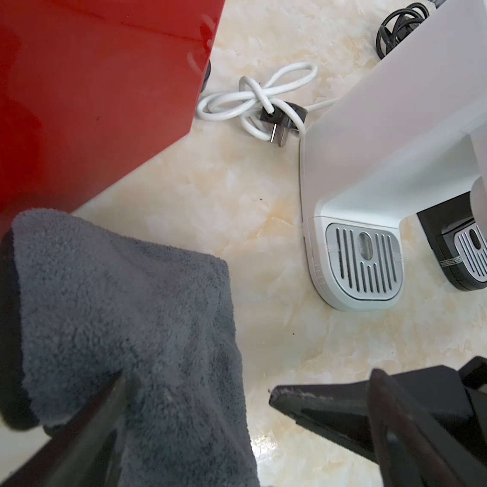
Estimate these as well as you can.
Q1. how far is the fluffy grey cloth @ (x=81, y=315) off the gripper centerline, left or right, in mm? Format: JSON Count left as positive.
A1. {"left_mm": 60}

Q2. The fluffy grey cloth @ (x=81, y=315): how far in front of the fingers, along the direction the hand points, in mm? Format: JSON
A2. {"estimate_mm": 14}

